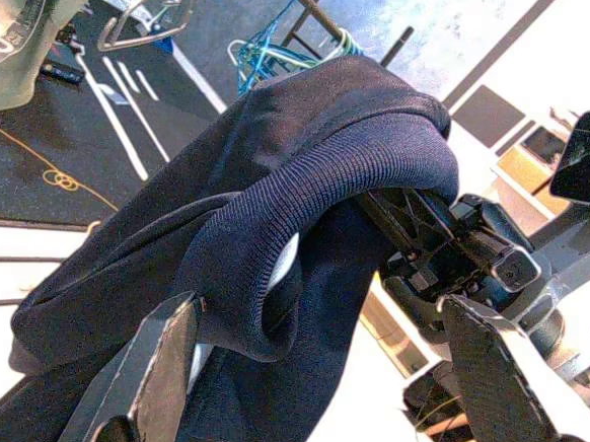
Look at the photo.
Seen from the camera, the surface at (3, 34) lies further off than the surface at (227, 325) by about 33.5cm.
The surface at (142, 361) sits 7.5cm from the camera.
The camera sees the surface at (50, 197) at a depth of 104.4cm.
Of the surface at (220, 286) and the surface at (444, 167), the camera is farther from the surface at (444, 167).
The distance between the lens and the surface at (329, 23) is 76.7cm.
